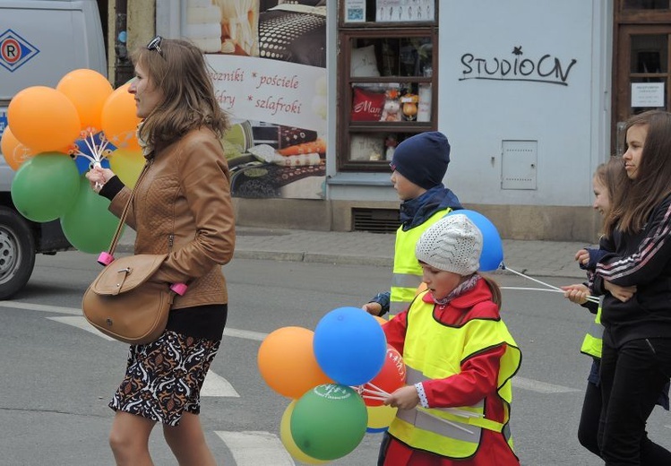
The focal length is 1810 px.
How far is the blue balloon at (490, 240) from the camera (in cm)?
644.2
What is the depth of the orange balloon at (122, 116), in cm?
736.6
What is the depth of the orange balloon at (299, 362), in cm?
585.6
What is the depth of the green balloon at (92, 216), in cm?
737.8
